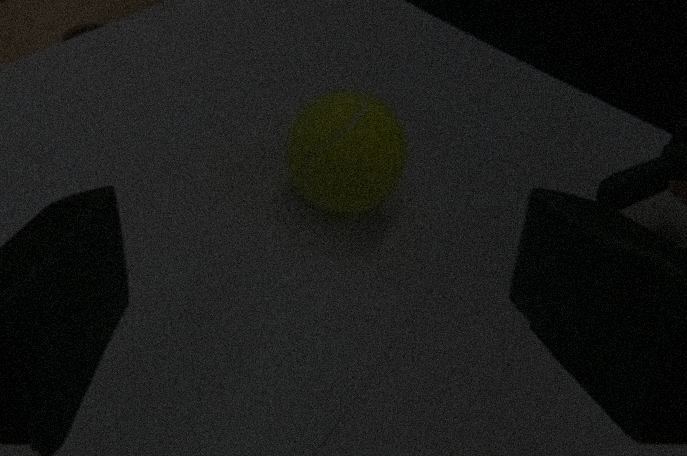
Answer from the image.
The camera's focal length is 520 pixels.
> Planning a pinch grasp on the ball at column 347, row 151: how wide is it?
Best guess: 6.3 centimeters.
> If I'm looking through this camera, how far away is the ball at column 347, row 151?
Estimated at 26.0 centimeters.
